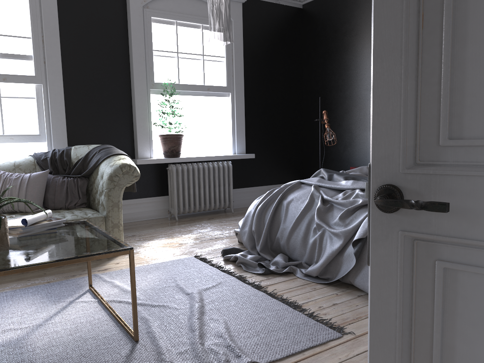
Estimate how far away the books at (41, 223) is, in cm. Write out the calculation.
Edges: (10, 228), (66, 220)
True size: about 38.0 cm
Apparent size = sqrt((66 - 10)^2 + (228 - 220)^2) = 57 px
Focal length: about 420 px
Depth = focal length * true size / apparent size = 420 * 38.0 / 57 = 280.0 cm
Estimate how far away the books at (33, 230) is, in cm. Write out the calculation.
Edges: (8, 231), (64, 226)
True size: about 37.5 cm
Apparent size = sqrt((64 - 8)^2 + (231 - 226)^2) = 56 px
Depth = focal length * true size / apparent size = 420 * 37.5 / 56 = 281.2 cm
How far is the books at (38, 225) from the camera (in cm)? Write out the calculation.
Edges: (8, 229), (66, 220)
True size: about 39.0 cm
Apparent size = sqrt((66 - 8)^2 + (229 - 220)^2) = 59 px
Depth = focal length * true size / apparent size = 420 * 39.0 / 59 = 277.6 cm
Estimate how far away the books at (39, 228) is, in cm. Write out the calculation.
Edges: (8, 232), (63, 224)
True size: about 37.2 cm
Apparent size = sqrt((63 - 8)^2 + (232 - 224)^2) = 56 px
Depth = focal length * true size / apparent size = 420 * 37.2 / 56 = 279.0 cm
